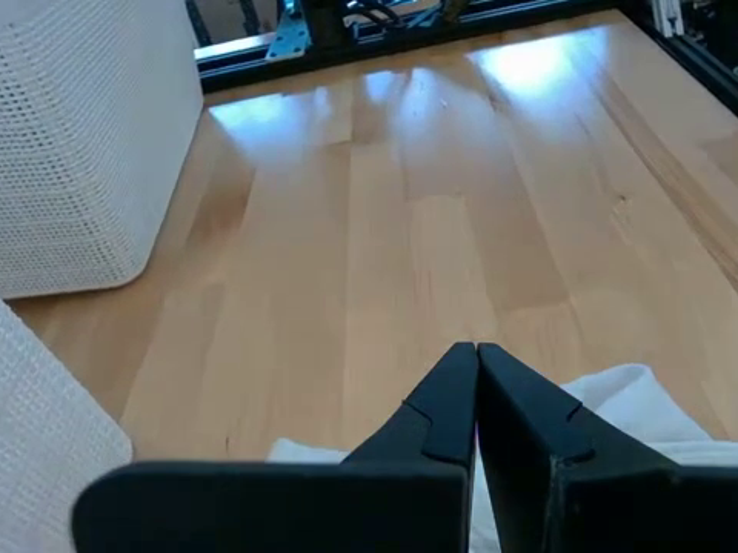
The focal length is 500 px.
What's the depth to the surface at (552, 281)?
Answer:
The surface at (552, 281) sits about 31.9 cm away.
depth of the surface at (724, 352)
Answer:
25.5 cm.
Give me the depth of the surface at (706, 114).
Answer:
Depth: 40.8 cm.
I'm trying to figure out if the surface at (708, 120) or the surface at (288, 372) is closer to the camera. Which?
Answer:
Going with the surface at (288, 372).
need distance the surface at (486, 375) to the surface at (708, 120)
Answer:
They're about 44.5 cm apart.
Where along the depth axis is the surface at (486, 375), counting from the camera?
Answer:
Approximately 8.5 cm.
